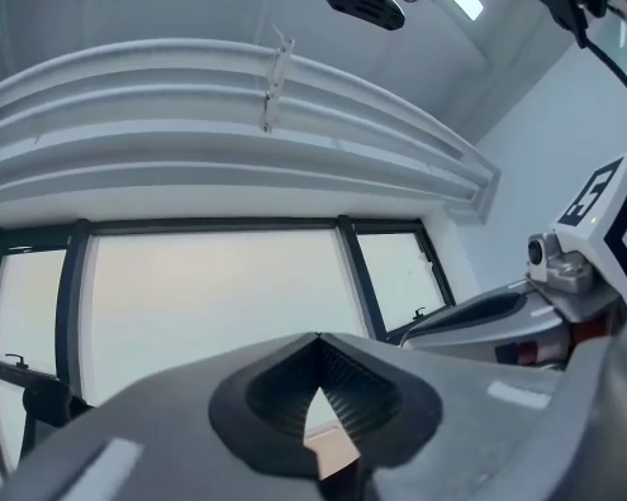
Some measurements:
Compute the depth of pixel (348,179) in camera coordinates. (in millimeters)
Close to 1134 millimeters.
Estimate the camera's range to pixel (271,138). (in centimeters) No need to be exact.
Maybe 88 centimeters.
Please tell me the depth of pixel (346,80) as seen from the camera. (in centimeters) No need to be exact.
Close to 64 centimeters.
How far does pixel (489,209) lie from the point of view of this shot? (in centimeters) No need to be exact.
It's roughly 170 centimeters from the lens.
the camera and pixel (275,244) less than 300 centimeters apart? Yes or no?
yes
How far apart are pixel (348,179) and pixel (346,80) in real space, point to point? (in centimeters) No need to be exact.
It's about 58 centimeters.
